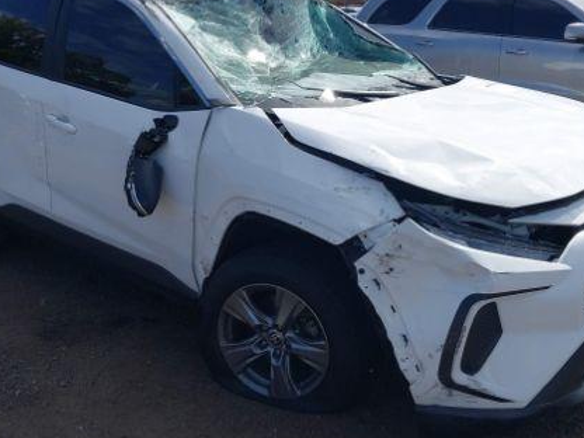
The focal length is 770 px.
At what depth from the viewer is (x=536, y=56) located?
8.00 m

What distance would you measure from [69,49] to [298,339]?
6.46 feet

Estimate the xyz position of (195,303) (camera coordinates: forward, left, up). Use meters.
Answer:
(3.52, 0.44, -0.39)

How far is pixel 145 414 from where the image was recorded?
11.0 ft

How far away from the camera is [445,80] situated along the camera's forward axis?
4.31 metres

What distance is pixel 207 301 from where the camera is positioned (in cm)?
332

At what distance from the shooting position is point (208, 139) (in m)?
3.23

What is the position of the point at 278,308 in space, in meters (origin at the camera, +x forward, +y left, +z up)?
(3.17, 0.05, -0.36)

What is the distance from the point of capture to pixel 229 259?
10.7 feet

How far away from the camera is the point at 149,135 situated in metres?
3.35

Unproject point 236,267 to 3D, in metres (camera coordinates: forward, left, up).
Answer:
(3.17, 0.23, -0.20)

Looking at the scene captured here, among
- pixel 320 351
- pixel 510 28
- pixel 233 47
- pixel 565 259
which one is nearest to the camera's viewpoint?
pixel 565 259

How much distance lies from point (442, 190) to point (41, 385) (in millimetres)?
2105

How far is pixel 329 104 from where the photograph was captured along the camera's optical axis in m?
3.36

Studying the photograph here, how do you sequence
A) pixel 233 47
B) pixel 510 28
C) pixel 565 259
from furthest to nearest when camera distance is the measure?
pixel 510 28, pixel 233 47, pixel 565 259

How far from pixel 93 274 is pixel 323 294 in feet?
7.71

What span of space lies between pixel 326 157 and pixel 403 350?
757 mm

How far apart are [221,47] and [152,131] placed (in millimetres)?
569

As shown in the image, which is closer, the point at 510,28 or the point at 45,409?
the point at 45,409

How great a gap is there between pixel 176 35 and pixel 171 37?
2 centimetres

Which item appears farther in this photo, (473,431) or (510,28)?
(510,28)

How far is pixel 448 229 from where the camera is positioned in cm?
264

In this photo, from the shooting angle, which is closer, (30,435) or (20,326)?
(30,435)
